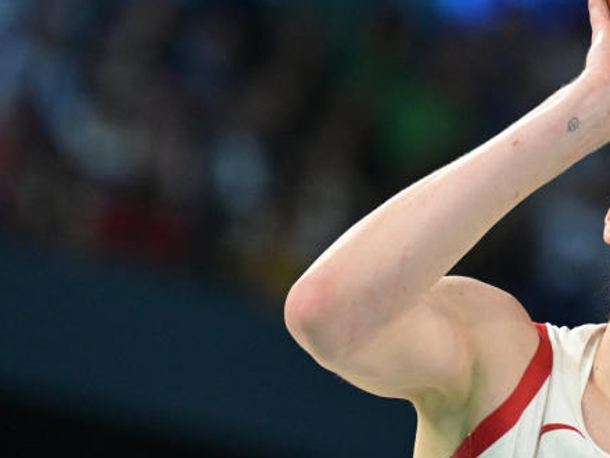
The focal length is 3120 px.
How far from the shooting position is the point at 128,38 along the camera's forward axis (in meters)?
15.6

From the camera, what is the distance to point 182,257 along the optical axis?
1465cm

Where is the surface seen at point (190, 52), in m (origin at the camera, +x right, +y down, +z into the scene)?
(-0.59, -0.92, 16.21)

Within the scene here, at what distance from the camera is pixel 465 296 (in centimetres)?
660

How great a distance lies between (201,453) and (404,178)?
2353mm

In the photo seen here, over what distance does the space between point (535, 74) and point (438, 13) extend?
2.58ft

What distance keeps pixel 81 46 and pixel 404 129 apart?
282 cm

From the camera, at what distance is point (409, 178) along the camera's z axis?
17.1 meters

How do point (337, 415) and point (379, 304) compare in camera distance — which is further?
point (337, 415)

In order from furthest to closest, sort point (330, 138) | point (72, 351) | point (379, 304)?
point (330, 138), point (72, 351), point (379, 304)

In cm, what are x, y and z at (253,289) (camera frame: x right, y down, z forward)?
(-25, 29, 1491)

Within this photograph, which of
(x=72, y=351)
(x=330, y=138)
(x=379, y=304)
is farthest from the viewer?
(x=330, y=138)

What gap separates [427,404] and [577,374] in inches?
14.5

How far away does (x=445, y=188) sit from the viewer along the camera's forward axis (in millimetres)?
5986

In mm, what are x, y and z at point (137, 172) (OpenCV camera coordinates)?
(-787, -265, 14742)

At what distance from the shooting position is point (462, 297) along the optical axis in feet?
21.6

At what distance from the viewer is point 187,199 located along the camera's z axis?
14853 millimetres

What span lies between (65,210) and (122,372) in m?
0.78

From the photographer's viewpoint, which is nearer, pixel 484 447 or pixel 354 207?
pixel 484 447

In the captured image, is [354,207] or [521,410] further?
[354,207]

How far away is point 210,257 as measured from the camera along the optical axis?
1484cm

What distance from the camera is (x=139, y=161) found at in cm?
1479

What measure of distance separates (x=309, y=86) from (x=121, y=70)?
196 centimetres
